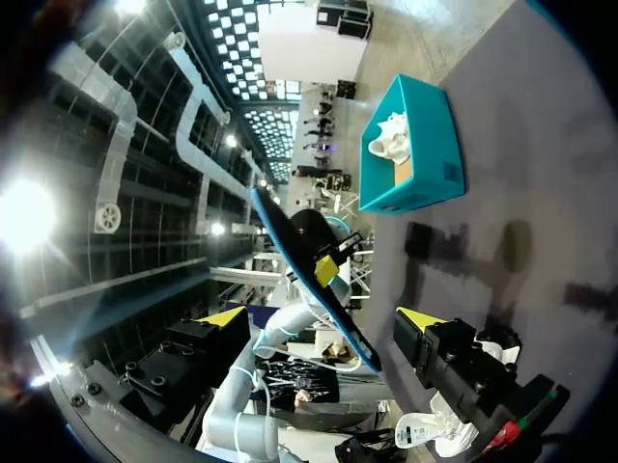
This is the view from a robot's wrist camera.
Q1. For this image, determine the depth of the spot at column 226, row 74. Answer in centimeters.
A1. 449.5

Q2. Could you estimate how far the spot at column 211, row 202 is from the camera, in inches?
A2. 248.6

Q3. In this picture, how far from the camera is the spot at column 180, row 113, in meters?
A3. 3.655

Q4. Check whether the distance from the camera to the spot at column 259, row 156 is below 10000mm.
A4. yes

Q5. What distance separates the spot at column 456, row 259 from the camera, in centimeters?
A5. 37.5

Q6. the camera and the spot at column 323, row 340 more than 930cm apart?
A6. no

